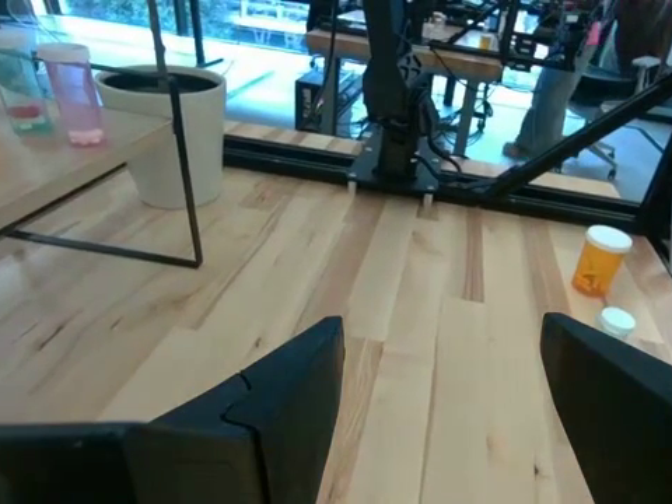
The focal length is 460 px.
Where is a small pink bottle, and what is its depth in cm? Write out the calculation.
Location: (65, 56)
Edges: (61, 44), (82, 145)
Apparent size = √((82 − 61)² + (145 − 44)²) = 103 px
Actual size ≈ 6.3 cm
Depth = focal length × actual size ÷ apparent size = 460 × 6.3 ÷ 103 = 28.1 cm
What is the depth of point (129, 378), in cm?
33.1
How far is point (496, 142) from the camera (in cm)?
306.5
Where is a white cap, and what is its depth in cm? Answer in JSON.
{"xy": [609, 238], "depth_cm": 46.8}
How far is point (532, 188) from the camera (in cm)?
66.5
